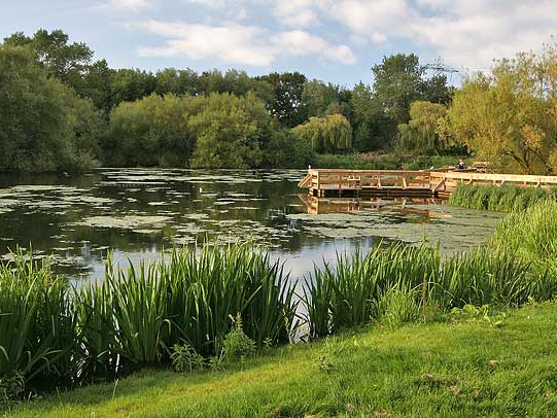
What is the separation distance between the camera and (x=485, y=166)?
39.9 meters

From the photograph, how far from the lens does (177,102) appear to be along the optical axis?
75.6m

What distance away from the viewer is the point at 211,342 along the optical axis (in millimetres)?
6491

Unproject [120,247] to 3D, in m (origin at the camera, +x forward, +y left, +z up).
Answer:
(15.78, 4.18, -1.02)

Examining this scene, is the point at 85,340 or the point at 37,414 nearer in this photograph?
the point at 37,414

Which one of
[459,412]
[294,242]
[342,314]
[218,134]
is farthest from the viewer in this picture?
[218,134]

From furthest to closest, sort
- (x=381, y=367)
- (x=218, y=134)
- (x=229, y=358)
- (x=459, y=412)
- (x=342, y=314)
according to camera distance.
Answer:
1. (x=218, y=134)
2. (x=342, y=314)
3. (x=229, y=358)
4. (x=381, y=367)
5. (x=459, y=412)

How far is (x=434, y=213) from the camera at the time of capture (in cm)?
2595

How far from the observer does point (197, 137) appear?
237ft

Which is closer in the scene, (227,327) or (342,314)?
(227,327)

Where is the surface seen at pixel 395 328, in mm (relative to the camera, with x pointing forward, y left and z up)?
(6975, -1369, -1399)

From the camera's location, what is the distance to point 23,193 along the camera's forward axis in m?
30.4

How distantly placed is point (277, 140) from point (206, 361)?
67.3 m

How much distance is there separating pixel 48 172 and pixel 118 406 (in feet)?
162

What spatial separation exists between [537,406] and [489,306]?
3.82 m

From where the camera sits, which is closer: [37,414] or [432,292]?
[37,414]

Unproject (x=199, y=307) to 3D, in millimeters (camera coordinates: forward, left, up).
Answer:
(6645, 885, -1097)

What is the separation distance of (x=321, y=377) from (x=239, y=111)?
2730 inches

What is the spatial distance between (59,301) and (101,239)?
37.0 ft

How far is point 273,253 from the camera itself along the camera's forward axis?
15148 millimetres

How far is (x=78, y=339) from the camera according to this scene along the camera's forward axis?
6.22m

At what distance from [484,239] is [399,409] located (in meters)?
14.5

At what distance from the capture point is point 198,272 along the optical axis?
22.3 ft
